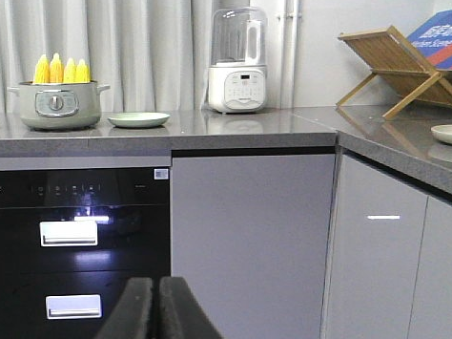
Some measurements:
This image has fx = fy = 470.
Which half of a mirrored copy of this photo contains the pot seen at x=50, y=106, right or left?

Right.

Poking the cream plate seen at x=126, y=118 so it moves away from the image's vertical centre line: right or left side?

Right.

